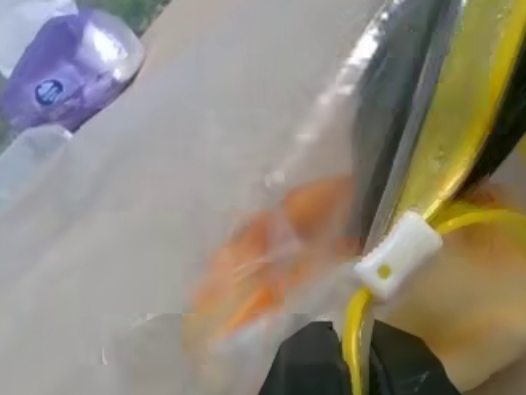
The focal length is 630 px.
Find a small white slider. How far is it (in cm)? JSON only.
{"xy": [410, 243], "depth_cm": 8.8}
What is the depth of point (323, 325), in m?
0.089
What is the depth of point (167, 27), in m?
0.602
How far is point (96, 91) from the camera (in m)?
0.525
